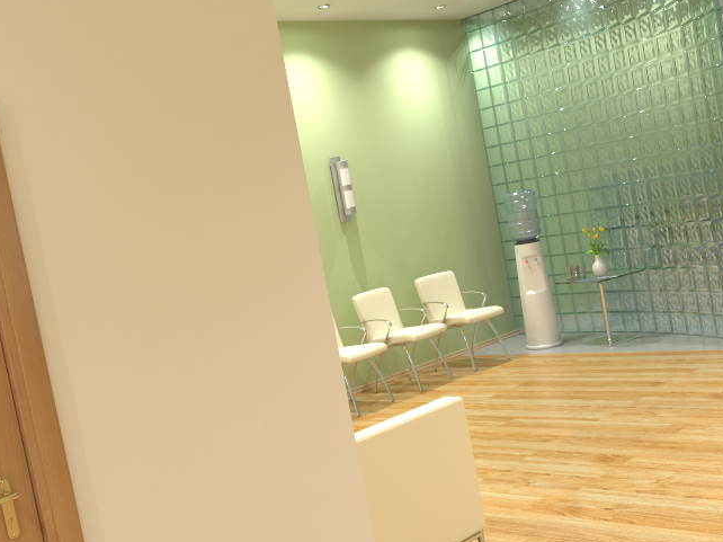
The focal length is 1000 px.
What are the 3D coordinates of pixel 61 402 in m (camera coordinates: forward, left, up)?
(2.66, 0.80, -0.35)

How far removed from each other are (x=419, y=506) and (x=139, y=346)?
5.83 feet

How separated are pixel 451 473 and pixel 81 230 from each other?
7.21 ft

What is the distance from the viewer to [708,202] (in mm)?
8231

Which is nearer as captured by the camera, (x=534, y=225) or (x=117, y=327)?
(x=117, y=327)

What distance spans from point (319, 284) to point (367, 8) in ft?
19.8

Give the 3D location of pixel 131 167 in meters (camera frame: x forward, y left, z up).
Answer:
(2.87, 0.66, 0.30)

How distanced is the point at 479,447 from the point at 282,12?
4.11 m

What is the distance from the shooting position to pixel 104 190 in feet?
9.18

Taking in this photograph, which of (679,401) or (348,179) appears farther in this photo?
(348,179)

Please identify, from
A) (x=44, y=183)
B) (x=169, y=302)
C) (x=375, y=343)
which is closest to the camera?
(x=44, y=183)

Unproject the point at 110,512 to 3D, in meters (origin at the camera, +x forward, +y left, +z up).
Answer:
(2.73, 0.69, -0.66)

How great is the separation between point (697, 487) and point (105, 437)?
10.7 feet

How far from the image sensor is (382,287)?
914cm

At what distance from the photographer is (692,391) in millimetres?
6815

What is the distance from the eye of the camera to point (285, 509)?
3150mm

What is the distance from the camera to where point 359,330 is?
907 cm

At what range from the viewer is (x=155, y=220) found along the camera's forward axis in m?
2.91

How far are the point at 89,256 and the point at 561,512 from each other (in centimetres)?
301

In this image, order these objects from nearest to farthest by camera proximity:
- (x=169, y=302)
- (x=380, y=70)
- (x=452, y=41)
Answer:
(x=169, y=302)
(x=380, y=70)
(x=452, y=41)

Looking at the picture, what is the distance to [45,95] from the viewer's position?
8.86 feet

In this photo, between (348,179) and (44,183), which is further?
(348,179)

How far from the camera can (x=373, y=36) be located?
9494mm
